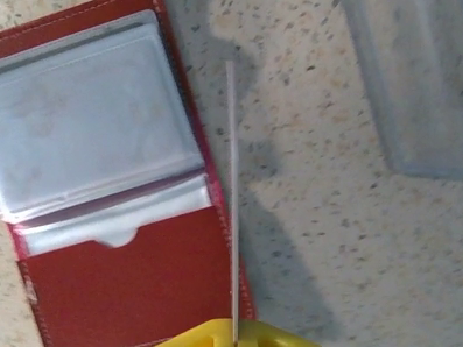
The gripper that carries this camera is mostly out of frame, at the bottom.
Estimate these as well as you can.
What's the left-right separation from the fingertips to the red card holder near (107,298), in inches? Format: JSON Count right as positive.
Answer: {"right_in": -2.3}
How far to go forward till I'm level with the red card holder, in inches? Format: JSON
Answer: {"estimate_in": 3.8}
